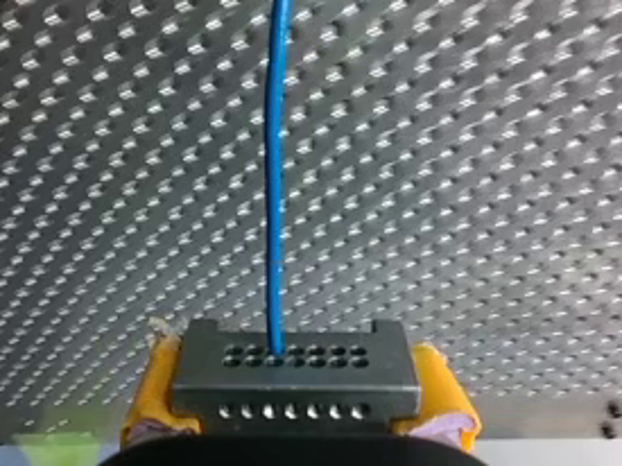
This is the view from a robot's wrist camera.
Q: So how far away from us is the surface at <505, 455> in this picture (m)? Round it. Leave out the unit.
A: 0.56
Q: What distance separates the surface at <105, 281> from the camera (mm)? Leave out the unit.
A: 424
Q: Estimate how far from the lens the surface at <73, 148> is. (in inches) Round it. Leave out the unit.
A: 14
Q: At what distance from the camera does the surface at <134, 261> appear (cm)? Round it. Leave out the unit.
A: 41
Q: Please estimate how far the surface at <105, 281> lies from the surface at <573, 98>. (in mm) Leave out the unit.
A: 286
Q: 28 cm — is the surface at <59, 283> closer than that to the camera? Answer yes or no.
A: no
